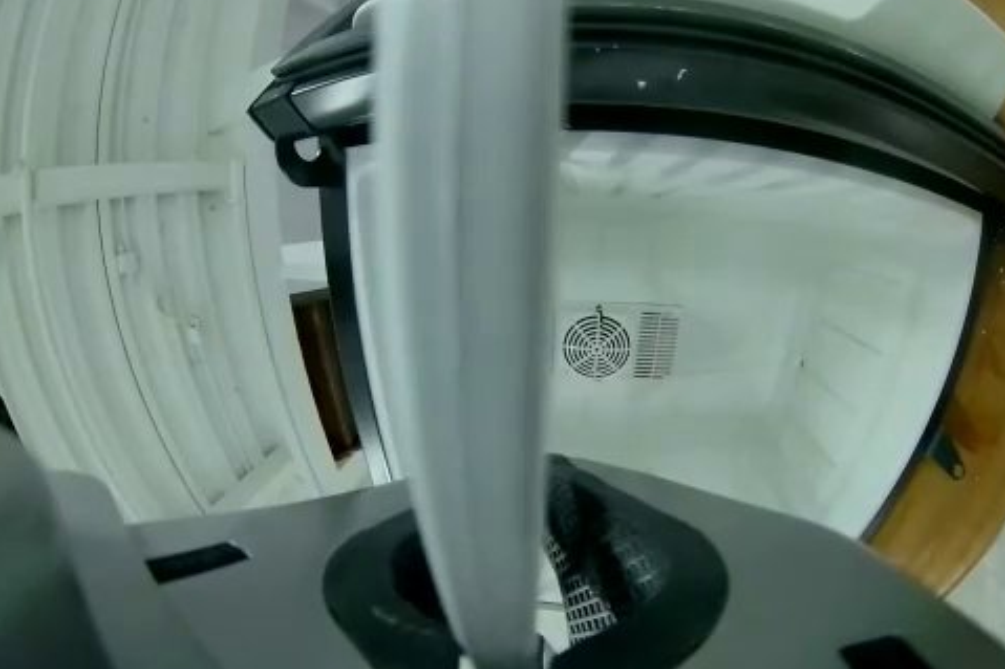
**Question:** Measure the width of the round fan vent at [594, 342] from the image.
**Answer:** I'd estimate 8 cm.

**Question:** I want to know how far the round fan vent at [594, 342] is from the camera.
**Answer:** It's roughly 36 cm from the lens.

